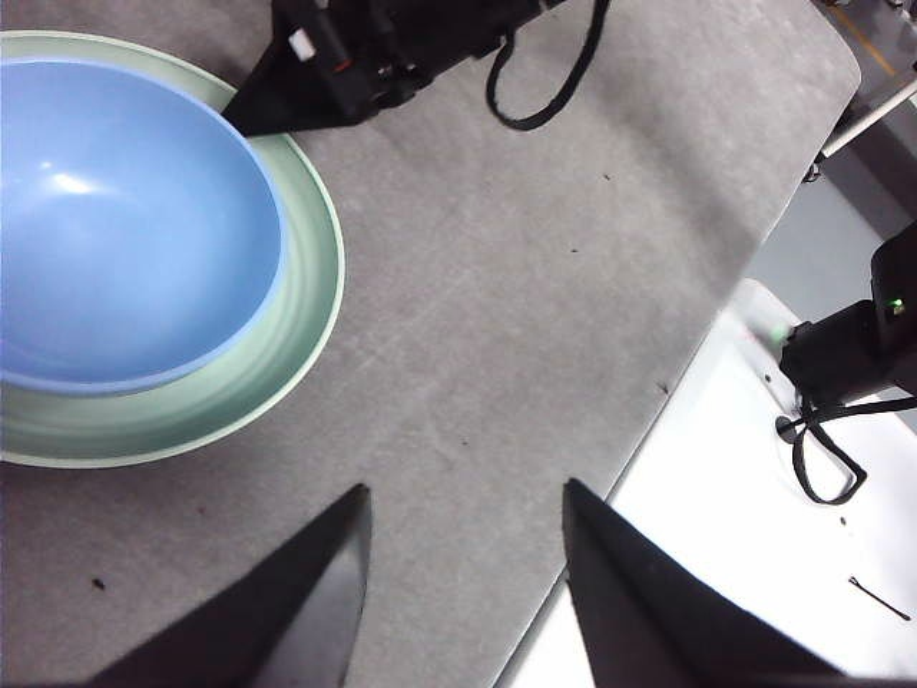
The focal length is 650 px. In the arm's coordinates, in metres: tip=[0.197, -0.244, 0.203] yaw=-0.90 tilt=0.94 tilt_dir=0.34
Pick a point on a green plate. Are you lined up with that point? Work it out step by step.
Green plate: at (164, 422)
Spot straight below the gripper: (293, 619)
Error right in the image ≈ -0.065 m
Error up in the image ≈ 0.068 m
Image right, in the arm's axes = (cos(yaw), sin(yaw)) = (cos(-0.90), sin(-0.90)) = (0.622, -0.783)
Image up, in the arm's axes = (-sin(yaw), cos(yaw)) = (0.783, 0.622)
Move = error right × image right + error up × image up = -0.065 × (0.622, -0.783) + 0.068 × (0.783, 0.622) = (0.013, 0.093) m
Target = tip + move = (0.197, -0.244) + (0.013, 0.093) = (0.210, -0.151) m
Length of the move = √(0.013² + 0.093²) = 0.094 m
Lined up (within 0.02 m)? 0.094 ≥ 0.02, so no
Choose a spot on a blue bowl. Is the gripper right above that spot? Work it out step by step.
Blue bowl: at (141, 221)
Spot straight below the gripper: (293, 619)
Error right in the image ≈ -0.092 m
Error up in the image ≈ 0.156 m
Image right, in the arm's axes = (cos(yaw), sin(yaw)) = (cos(-0.90), sin(-0.90)) = (0.622, -0.783)
Image up, in the arm's axes = (-sin(yaw), cos(yaw)) = (0.783, 0.622)
Move = error right × image right + error up × image up = -0.092 × (0.622, -0.783) + 0.156 × (0.783, 0.622) = (0.065, 0.169) m
Target = tip + move = (0.197, -0.244) + (0.065, 0.169) = (0.262, -0.075) m
Length of the move = √(0.065² + 0.169²) = 0.181 m
Lined up (within 0.02 m)? 0.181 ≥ 0.02, so no
